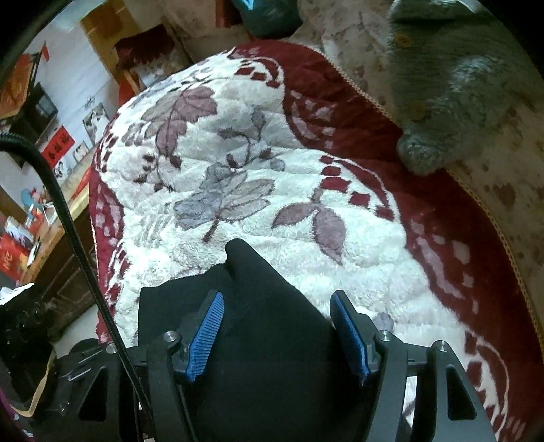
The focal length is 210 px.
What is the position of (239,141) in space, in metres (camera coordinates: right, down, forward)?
(-0.049, -0.140, 0.269)

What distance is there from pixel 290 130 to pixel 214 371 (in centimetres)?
29.1

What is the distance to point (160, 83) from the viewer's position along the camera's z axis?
13.84 inches

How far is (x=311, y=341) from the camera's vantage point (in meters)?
0.099

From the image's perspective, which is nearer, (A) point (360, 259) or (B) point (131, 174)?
(A) point (360, 259)

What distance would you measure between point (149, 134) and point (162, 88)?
18.0 centimetres

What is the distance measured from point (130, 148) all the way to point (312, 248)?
0.316 meters

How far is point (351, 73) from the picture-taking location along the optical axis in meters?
0.250

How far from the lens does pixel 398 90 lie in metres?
0.190

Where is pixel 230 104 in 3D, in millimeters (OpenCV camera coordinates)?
(-63, -196, 251)

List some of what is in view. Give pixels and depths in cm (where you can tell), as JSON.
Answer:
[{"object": "grey fleece garment", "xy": [459, 85]}, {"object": "pants", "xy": [258, 340], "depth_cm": 10.1}]

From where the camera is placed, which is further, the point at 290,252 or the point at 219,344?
the point at 290,252

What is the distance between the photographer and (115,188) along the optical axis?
25.8 cm

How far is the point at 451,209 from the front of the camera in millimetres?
161

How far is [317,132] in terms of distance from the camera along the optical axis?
0.867 ft

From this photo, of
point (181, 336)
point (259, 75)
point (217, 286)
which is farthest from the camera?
point (259, 75)

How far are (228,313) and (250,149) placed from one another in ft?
0.767

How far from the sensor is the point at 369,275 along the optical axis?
14.7 centimetres
